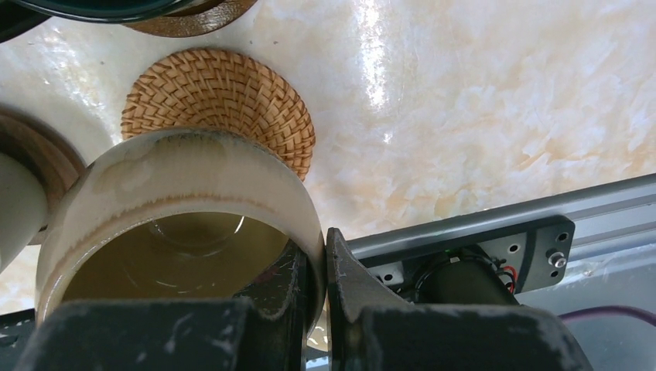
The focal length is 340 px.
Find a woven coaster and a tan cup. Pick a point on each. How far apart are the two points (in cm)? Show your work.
Woven coaster: pixel (206, 88), depth ≈ 17.8 cm
Tan cup: pixel (183, 210), depth ≈ 9.1 cm
Difference in the image plane ≈ 6.5 cm
Depth difference = 17.8 - 9.1 = 8.7 cm
Distance = √(difference in the image plane² + depth difference²) = √(6.5² + 8.7²) = 10.9 cm
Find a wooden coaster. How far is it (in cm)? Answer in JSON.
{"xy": [185, 23], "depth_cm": 15.9}
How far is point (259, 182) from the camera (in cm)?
10.7
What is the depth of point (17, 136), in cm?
17.5
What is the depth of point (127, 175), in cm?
9.8
